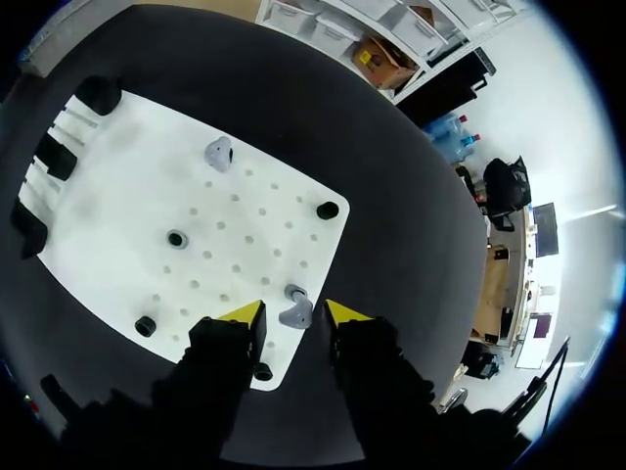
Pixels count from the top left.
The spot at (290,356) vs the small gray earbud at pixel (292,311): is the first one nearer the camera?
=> no
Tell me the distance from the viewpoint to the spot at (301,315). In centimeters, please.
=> ~9.9 cm
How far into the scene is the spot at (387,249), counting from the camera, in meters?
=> ~0.178 m
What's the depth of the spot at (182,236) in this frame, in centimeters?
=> ~10.3 cm
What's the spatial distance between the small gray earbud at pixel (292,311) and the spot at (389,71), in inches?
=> ~57.8 in
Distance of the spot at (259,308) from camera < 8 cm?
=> no
